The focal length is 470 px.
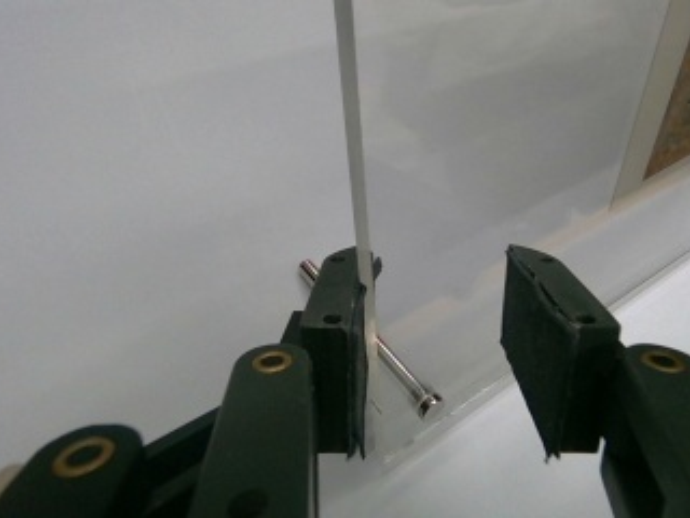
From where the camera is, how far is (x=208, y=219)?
0.174 meters

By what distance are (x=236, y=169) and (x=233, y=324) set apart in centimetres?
6.8

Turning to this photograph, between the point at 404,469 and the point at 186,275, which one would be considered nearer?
the point at 404,469

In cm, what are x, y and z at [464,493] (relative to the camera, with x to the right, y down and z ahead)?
(3.3, 6.5, 12.8)

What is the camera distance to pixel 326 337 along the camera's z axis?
0.251 feet

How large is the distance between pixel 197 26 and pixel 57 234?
13.4cm

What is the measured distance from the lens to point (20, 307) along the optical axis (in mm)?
150

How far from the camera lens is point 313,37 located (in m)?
0.247

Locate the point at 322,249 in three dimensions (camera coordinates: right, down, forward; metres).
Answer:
(-0.008, -0.003, 0.171)

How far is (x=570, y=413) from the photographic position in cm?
7.4

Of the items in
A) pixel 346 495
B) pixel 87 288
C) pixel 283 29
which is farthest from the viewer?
pixel 283 29

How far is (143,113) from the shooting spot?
203 mm

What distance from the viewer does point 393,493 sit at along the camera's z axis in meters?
0.127

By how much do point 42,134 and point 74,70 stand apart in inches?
1.64

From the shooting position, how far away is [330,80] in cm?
22.7

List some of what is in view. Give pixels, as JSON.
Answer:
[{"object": "metal pins", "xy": [406, 378]}]

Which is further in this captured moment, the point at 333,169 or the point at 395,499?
the point at 333,169

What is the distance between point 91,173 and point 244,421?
0.509 feet
